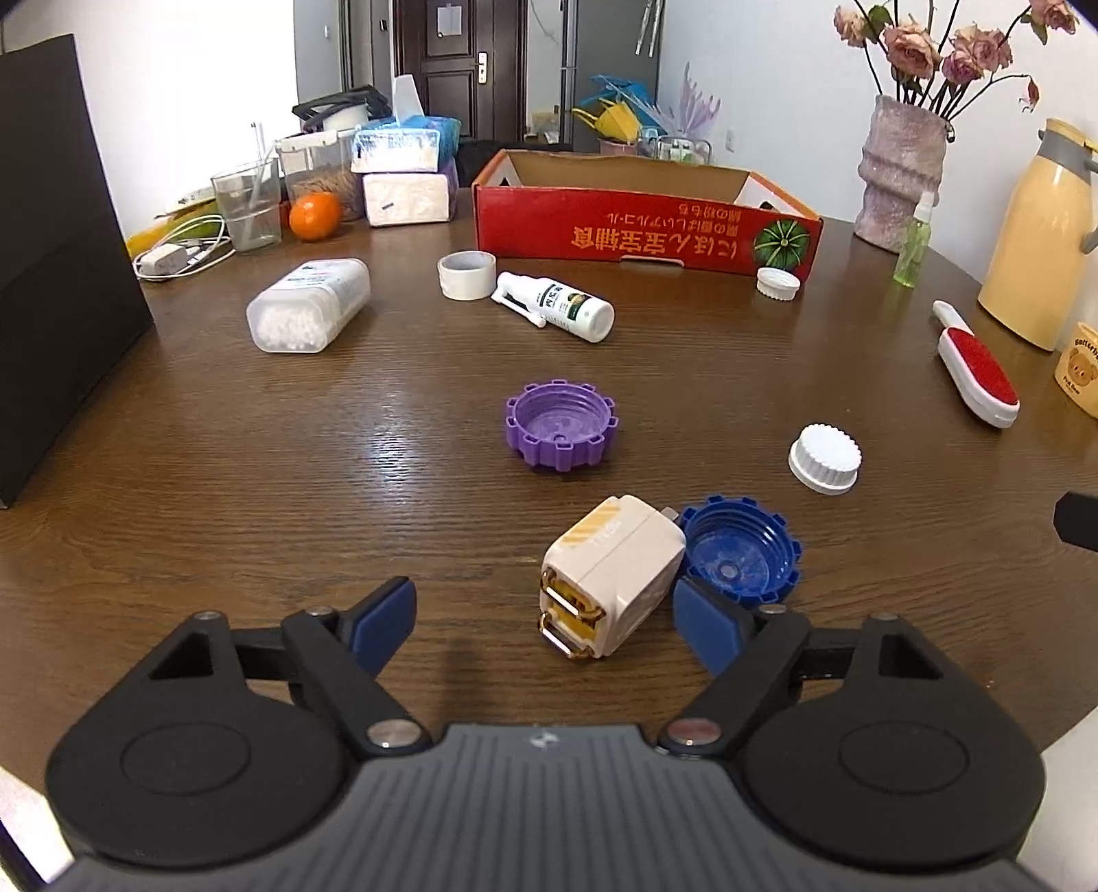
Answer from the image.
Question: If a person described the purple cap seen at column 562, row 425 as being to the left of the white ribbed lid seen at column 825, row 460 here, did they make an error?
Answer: no

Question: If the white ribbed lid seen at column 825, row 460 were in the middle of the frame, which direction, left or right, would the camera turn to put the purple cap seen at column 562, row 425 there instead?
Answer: left

